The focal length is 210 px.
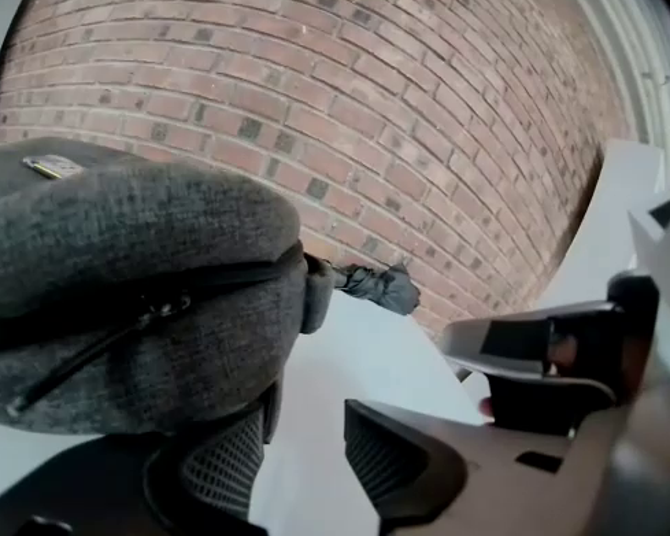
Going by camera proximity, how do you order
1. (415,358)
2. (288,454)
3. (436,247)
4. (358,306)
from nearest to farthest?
1. (288,454)
2. (415,358)
3. (358,306)
4. (436,247)

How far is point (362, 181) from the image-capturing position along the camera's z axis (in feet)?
1.509

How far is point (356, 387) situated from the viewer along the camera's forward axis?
0.248 meters

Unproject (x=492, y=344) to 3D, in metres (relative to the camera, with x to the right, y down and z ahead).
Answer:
(0.085, 0.037, 0.094)

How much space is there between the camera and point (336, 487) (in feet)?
0.419

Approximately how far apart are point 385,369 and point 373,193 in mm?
371

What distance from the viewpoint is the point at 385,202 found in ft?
1.606

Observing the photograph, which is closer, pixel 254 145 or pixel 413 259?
pixel 254 145

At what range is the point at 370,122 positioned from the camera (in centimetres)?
41.2

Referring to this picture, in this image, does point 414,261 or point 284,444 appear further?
point 414,261

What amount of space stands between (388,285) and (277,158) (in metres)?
0.369

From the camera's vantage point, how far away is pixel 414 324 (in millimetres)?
529

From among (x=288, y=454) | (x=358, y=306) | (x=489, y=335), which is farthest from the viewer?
(x=358, y=306)

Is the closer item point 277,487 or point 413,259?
point 277,487

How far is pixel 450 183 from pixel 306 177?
0.359 meters

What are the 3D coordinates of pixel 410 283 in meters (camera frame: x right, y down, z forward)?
(0.186, 0.034, 0.506)

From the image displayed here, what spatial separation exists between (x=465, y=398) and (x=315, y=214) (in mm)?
499

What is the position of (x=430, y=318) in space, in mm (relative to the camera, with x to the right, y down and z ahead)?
(334, 166, 680)

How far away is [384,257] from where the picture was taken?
54.6 cm

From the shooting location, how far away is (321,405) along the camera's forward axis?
0.656 ft

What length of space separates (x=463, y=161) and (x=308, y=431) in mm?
648

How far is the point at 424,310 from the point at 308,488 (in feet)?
2.049

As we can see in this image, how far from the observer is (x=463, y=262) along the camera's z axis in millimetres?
611
